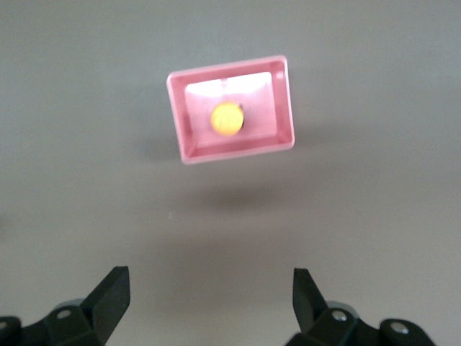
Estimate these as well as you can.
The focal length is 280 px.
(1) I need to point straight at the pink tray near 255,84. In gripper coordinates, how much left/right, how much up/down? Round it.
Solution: 5 cm to the right; 16 cm up
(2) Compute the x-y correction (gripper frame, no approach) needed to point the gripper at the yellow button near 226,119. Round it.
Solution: 1 cm to the right; 10 cm up
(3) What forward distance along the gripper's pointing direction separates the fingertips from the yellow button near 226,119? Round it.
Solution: about 18 cm
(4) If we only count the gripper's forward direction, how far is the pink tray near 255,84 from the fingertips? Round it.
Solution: about 25 cm
